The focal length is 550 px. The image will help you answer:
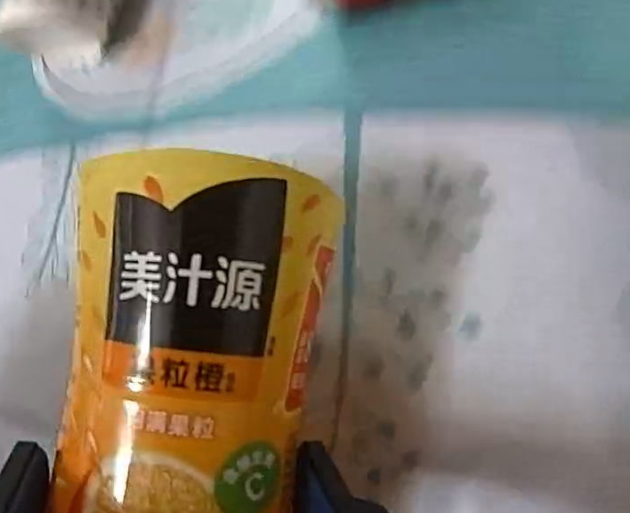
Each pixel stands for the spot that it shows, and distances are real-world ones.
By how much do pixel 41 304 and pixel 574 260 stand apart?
197 millimetres

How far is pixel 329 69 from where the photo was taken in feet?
0.618

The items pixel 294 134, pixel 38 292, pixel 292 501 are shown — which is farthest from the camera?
pixel 38 292

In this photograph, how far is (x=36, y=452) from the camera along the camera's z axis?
9.9 centimetres

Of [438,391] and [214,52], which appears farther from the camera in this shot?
[214,52]

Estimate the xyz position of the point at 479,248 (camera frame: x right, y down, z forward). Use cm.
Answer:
(4.8, -0.3, 15.4)

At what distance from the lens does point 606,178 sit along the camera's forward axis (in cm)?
14.6

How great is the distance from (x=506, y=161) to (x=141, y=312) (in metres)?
0.118

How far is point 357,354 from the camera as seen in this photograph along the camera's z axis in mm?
157

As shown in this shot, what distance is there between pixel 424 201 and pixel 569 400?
0.071 m

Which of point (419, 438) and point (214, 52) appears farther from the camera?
point (214, 52)

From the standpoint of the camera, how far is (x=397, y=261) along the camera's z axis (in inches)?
6.34

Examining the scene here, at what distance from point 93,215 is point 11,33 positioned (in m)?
0.171

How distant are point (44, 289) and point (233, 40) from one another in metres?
0.130

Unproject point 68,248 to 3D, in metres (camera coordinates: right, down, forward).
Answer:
(-0.099, -0.005, 0.206)

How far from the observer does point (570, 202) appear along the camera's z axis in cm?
14.9

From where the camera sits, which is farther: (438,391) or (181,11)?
(181,11)

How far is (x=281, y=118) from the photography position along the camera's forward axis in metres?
0.189

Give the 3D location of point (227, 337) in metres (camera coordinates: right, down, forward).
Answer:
(-0.016, 0.015, 0.097)

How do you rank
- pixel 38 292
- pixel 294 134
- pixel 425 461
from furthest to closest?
1. pixel 38 292
2. pixel 294 134
3. pixel 425 461

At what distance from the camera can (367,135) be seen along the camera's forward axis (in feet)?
0.577

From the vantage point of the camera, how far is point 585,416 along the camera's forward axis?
0.131 metres

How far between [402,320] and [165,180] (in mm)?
85
